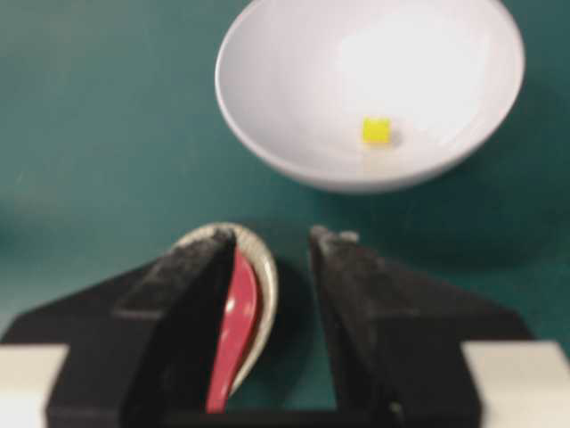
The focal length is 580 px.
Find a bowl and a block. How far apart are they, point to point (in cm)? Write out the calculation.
Bowl: pixel (268, 133), depth ≈ 32.4 cm
Block: pixel (376, 129), depth ≈ 32.8 cm
Difference in the image plane ≈ 6.1 cm
Depth difference = 32.8 − 32.4 = 0.4 cm
Total distance = √(difference in the image plane² + depth difference²) = √(6.1² + 0.4²) = 6.1 cm
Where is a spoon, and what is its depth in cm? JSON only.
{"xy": [233, 331], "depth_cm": 28.2}
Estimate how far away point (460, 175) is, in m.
0.34
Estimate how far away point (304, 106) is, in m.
0.35
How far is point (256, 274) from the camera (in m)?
0.30
